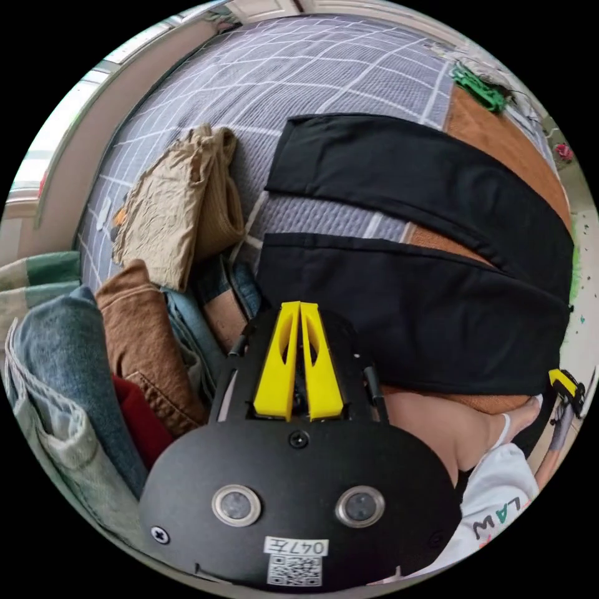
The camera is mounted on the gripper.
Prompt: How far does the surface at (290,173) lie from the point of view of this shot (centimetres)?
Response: 27.3 centimetres

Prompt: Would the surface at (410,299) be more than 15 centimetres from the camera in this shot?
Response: Yes

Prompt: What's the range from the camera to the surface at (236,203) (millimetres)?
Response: 292 millimetres

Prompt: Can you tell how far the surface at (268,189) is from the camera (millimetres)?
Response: 285 millimetres

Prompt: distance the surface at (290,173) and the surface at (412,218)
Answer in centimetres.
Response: 23.2 centimetres

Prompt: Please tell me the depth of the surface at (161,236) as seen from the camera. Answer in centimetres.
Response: 25.5 centimetres

